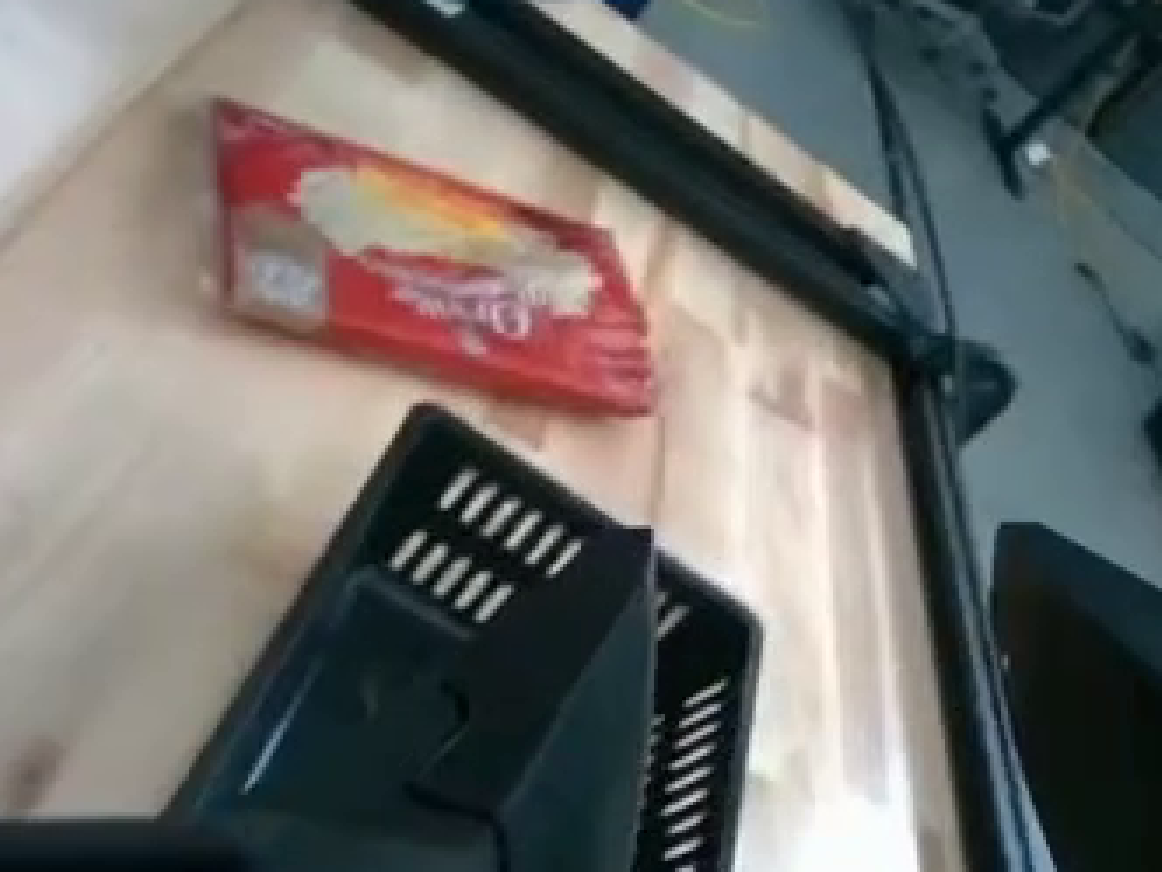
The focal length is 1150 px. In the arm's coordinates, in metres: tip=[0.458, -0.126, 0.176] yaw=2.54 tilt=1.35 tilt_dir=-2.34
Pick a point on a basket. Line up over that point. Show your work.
Basket: pixel (463, 523)
Spot straight below the gripper: below the image
Error right in the image ≈ 0.006 m
Error up in the image ≈ 0.146 m
Image right, in the arm's axes = (cos(yaw), sin(yaw)) = (cos(2.54), sin(2.54)) = (-0.824, 0.566)
Image up, in the arm's axes = (-sin(yaw), cos(yaw)) = (-0.566, -0.824)
Move = error right × image right + error up × image up = 0.006 × (-0.824, 0.566) + 0.146 × (-0.566, -0.824) = (-0.088, -0.117) m
Goal = tip + move = (0.458, -0.126) + (-0.088, -0.117) = (0.370, -0.243) m
Distance to move = √((-0.088)² + (-0.117)²) = 0.146 m
Lined up before moving (within 0.02 m)? 0.146 ≥ 0.02, so no
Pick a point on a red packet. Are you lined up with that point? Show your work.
Red packet: pixel (386, 260)
Spot straight below the gripper: below the image
Error right in the image ≈ -0.041 m
Error up in the image ≈ 0.252 m
Image right, in the arm's axes = (cos(yaw), sin(yaw)) = (cos(2.54), sin(2.54)) = (-0.824, 0.566)
Image up, in the arm's axes = (-sin(yaw), cos(yaw)) = (-0.566, -0.824)
Move = error right × image right + error up × image up = -0.041 × (-0.824, 0.566) + 0.252 × (-0.566, -0.824) = (-0.109, -0.231) m
Goal = tip + move = (0.458, -0.126) + (-0.109, -0.231) = (0.349, -0.357) m
Distance to move = √((-0.109)² + (-0.231)²) = 0.255 m
Lined up (within 0.02 m)? 0.255 ≥ 0.02, so no
